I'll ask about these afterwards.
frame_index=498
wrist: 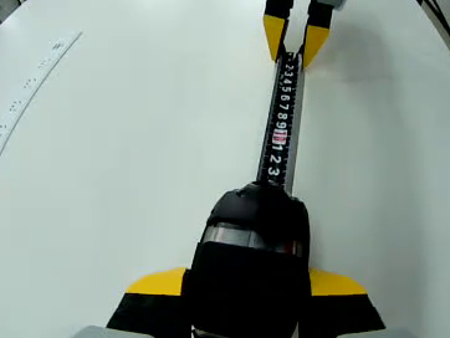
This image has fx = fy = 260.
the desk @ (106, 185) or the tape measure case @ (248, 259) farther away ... The desk
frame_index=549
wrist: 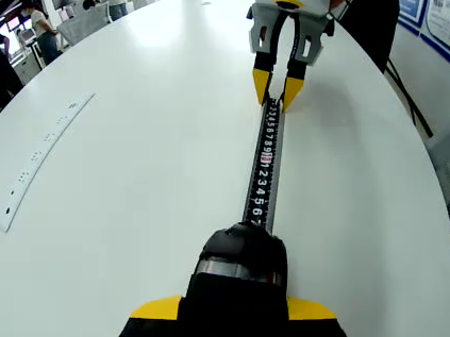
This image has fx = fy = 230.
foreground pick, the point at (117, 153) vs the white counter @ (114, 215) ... The white counter @ (114, 215)
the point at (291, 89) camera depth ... 26.0 cm
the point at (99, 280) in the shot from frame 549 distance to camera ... 16.1 cm
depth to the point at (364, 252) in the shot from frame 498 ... 15.7 cm
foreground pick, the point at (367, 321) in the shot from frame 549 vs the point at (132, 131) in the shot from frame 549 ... The point at (367, 321) in the shot from frame 549
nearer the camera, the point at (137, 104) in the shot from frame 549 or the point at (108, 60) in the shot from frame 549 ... The point at (137, 104) in the shot from frame 549
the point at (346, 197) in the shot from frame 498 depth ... 17.7 cm
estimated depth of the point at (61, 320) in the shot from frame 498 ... 15.6 cm
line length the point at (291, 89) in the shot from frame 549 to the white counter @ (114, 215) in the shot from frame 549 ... 24.7 cm
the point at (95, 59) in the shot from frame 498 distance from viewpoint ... 29.8 cm
